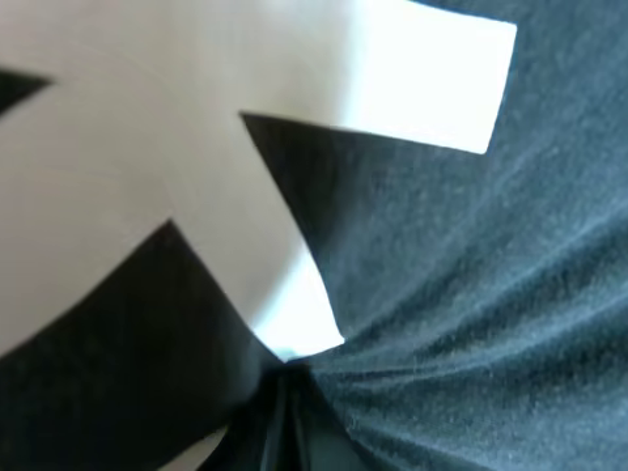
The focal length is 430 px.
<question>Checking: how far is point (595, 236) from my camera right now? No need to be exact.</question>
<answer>~5 in</answer>
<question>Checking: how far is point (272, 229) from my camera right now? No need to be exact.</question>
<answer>~4 in</answer>
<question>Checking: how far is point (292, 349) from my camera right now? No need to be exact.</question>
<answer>~4 in</answer>
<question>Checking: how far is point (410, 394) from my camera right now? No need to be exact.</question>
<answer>~5 in</answer>
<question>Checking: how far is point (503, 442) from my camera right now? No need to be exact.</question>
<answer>~5 in</answer>
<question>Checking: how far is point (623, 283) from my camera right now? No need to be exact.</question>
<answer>~5 in</answer>
